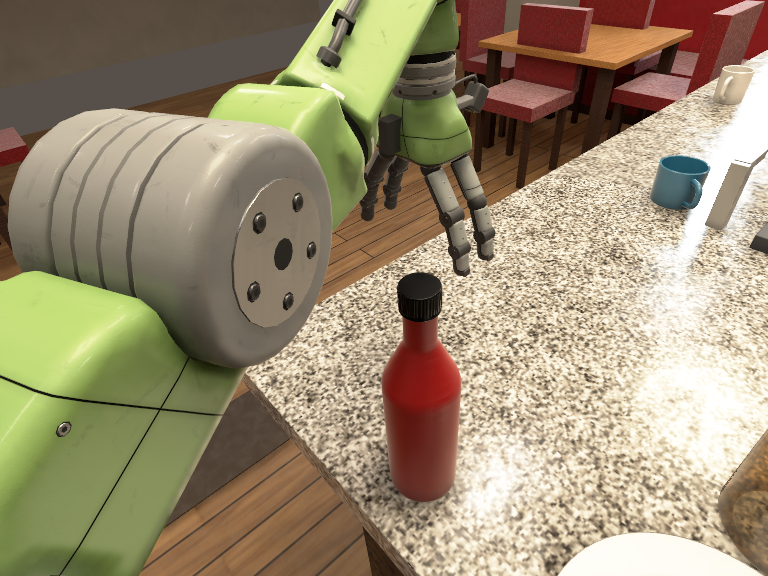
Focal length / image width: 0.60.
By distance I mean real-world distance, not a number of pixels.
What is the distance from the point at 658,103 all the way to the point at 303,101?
10.300ft

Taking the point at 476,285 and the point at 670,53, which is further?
the point at 670,53

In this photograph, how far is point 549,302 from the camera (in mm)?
766

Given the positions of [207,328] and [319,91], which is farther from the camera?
[319,91]

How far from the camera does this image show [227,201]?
15.1cm

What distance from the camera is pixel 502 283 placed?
81.1cm

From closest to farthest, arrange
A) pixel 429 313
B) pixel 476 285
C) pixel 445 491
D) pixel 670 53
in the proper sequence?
pixel 429 313 → pixel 445 491 → pixel 476 285 → pixel 670 53

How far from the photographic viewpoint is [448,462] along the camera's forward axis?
0.485 m

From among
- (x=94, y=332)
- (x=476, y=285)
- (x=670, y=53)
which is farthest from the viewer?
(x=670, y=53)

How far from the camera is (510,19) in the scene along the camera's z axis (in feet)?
17.671

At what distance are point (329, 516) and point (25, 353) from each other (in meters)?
1.508

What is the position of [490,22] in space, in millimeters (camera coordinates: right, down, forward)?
(812, -2023, 3593)

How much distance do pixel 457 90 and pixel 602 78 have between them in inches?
86.82

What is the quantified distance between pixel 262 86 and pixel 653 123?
4.579ft

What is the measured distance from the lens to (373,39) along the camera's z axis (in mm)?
271

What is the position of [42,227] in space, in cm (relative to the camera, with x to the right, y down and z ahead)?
(-11.9, -2.1, 16.4)

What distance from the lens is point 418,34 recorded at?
0.291m

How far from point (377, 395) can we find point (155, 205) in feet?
1.727

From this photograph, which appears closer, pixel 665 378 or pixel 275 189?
pixel 275 189

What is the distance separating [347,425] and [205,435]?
438mm

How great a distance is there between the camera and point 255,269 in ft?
0.560

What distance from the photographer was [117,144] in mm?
163

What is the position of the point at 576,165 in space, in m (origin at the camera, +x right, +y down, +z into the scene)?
(0.466, -0.297, 1.143)
